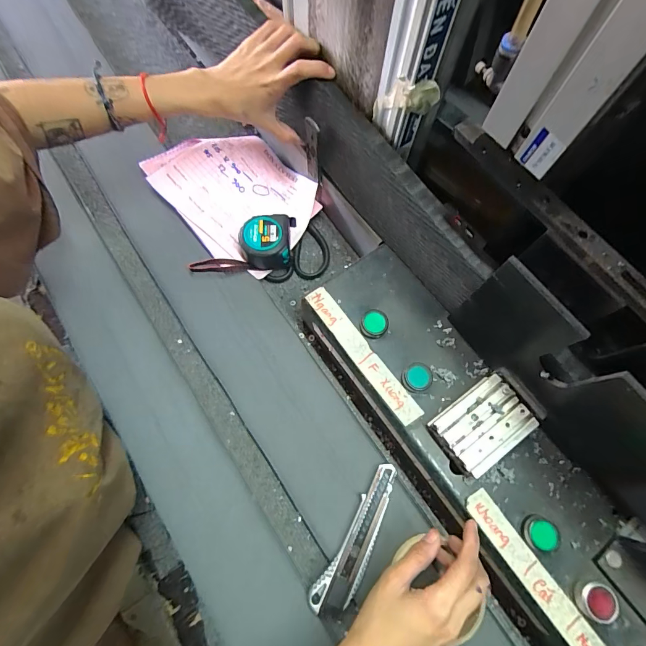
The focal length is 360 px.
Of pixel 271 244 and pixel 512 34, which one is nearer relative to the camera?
pixel 512 34

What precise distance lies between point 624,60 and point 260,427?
1.300 ft

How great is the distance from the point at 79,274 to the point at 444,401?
0.468 m

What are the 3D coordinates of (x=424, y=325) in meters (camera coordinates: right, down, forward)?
(0.108, 0.002, 0.380)

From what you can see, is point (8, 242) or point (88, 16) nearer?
point (8, 242)

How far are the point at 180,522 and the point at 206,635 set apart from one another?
0.370 feet

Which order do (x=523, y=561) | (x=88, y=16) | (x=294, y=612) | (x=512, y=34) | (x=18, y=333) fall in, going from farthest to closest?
(x=88, y=16) > (x=294, y=612) > (x=523, y=561) > (x=18, y=333) > (x=512, y=34)

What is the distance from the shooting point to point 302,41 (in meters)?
0.370

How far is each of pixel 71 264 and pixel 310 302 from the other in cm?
32.5

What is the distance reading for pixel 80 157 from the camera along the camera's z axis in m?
0.545

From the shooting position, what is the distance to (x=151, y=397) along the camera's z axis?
16.19 inches

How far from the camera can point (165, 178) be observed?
19.02 inches

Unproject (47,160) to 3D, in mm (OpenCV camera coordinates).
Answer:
(-396, -234, 516)

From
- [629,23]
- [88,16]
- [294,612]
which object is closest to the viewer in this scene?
[629,23]

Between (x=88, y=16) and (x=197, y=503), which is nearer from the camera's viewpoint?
(x=197, y=503)

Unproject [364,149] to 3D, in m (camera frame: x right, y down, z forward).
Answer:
(0.041, -0.176, 0.362)

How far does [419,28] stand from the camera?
26.6cm

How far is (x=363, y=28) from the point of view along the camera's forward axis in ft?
1.033

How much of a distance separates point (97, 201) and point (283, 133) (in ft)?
0.967

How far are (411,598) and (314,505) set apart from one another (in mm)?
131

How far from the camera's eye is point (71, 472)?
9.93 inches

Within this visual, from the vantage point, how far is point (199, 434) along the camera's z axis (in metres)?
0.400

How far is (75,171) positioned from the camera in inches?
21.22
